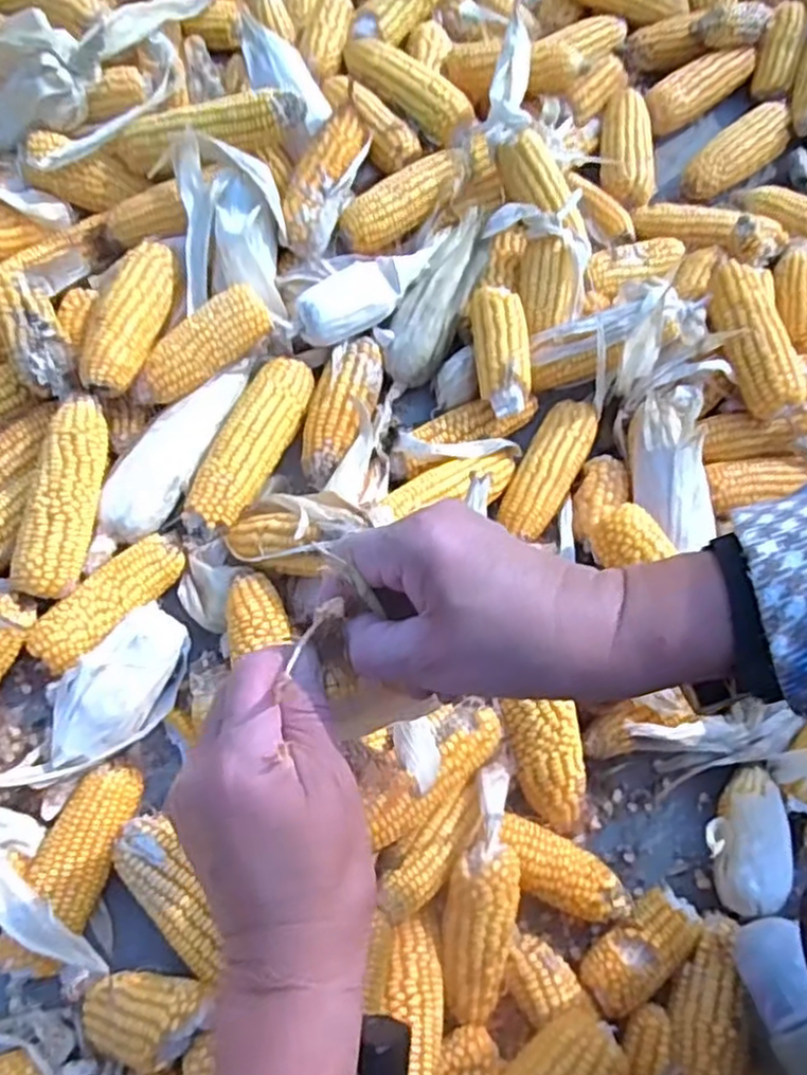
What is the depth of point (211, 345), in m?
0.61
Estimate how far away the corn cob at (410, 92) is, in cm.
74.3
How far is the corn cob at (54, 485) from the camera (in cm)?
58.7
